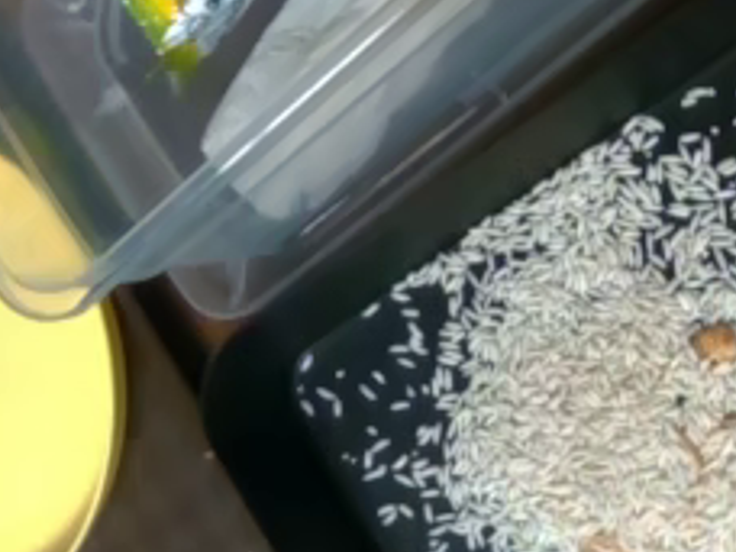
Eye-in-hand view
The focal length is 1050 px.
The spot at pixel (69, 508) vs the spot at pixel (676, 53): how much deeper into the scene is the first in cm? A rough figure will do. Tell me briefly.
Depth difference is 8 cm.

Please determine how far apart the spot at pixel (656, 537) and the spot at pixel (401, 414) are. Use cm. A rough figure will do. Tell me briefly.
About 8 cm.

distance from camera to the spot at pixel (401, 414) in cm? A rough figure will do. Tell me briefly.
Estimated at 33 cm.

distance from camera to the spot at pixel (392, 79) in cm? A rough figure will do. Tell me briefly.
Estimated at 29 cm.

